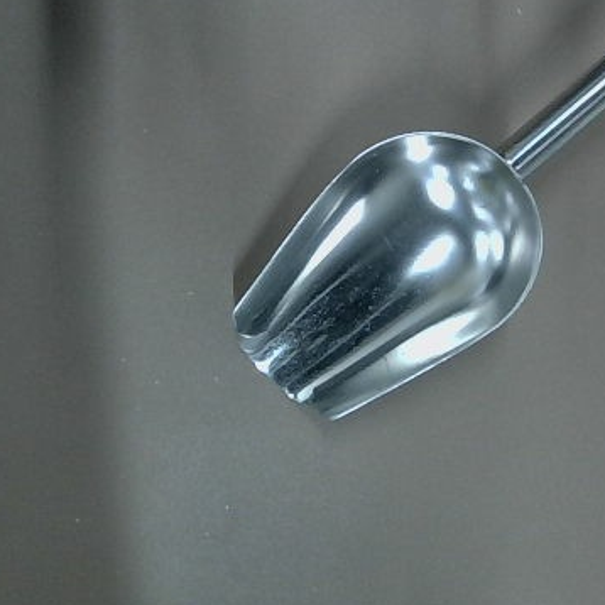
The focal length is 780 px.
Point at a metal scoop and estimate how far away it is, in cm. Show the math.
Pixel: (413, 256)
Opposite edges: (415, 134), (539, 258)
Size in pixels = √((539 - 415)² + (258 - 134)²) = 175 px
True size ≈ 7.5 cm
Depth = focal length · true size / size in pixels = 780 · 7.5 / 175 = 33.4 cm
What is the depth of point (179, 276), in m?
0.359
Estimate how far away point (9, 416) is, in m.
0.358
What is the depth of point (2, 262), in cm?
35.0
